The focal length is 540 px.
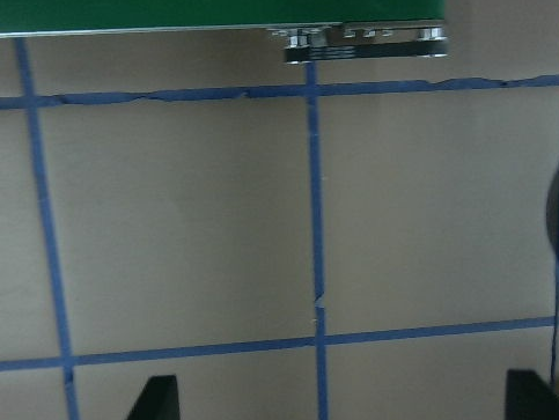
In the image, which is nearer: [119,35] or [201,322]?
[119,35]

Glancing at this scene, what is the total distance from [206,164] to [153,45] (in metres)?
0.111

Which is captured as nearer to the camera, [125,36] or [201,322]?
[125,36]

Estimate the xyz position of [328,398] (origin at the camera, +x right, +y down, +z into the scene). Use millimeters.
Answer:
(49, 190, 546)

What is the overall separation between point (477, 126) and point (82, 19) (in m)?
0.347

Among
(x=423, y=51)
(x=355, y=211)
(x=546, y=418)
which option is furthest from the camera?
(x=355, y=211)

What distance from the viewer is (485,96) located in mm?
483

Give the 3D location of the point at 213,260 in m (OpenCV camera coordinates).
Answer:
(-0.061, 0.047, 0.504)

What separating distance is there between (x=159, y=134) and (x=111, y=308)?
16.9 cm

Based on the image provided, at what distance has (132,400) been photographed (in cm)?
53.3

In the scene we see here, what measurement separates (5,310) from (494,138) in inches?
18.90

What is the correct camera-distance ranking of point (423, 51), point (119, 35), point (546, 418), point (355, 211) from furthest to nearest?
point (355, 211) → point (119, 35) → point (423, 51) → point (546, 418)

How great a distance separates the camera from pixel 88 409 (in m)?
0.532

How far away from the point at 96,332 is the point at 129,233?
103 mm

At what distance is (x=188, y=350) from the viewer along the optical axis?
0.524 meters

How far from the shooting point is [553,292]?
53.4 cm

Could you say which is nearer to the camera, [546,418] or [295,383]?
[546,418]

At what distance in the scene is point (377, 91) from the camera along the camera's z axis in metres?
0.476

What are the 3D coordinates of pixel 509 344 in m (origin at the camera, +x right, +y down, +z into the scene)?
(0.236, 0.137, 0.544)

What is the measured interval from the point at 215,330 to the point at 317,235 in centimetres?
13.4

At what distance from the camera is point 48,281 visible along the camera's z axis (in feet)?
1.639

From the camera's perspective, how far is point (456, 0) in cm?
46.2

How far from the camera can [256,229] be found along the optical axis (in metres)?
0.500
